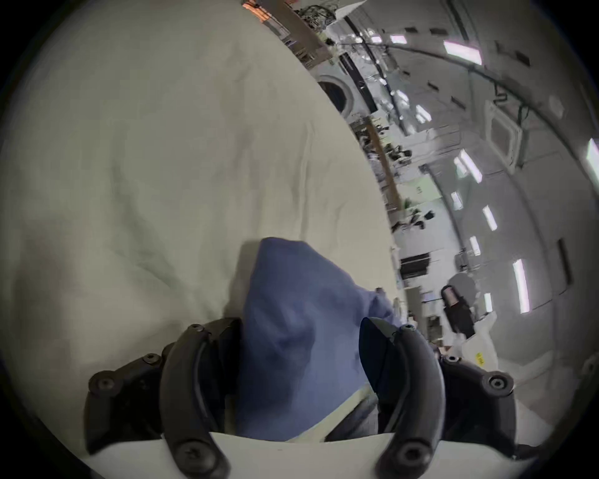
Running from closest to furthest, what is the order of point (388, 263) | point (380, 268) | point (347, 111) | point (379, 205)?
point (380, 268) < point (388, 263) < point (379, 205) < point (347, 111)

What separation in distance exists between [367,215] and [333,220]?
293 millimetres

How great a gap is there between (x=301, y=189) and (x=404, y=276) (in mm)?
8104

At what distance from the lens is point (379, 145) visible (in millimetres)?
1451

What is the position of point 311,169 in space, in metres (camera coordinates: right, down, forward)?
(0.018, -0.111, 0.266)

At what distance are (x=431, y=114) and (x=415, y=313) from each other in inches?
311.02

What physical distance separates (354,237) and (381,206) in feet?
2.772

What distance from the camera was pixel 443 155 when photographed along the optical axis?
16.299ft

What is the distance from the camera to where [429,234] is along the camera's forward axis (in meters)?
4.073

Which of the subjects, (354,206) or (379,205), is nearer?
(354,206)

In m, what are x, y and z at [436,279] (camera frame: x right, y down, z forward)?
(6.364, 1.857, 6.532)

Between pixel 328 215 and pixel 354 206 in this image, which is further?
pixel 354 206

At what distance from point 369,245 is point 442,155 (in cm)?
784.8

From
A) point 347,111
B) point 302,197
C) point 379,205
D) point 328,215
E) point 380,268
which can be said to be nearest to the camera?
point 302,197

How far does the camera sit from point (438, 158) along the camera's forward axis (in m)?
5.177

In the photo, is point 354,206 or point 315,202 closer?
point 315,202

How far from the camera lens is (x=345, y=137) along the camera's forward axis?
0.670 metres

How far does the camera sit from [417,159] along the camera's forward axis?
5470mm

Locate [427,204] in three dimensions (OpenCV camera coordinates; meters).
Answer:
(3.744, -1.042, 4.282)

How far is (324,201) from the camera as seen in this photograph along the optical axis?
27.3 cm

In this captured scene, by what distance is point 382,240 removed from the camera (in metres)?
0.690

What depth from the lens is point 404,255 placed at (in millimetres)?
4428

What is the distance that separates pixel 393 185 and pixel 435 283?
747.8cm
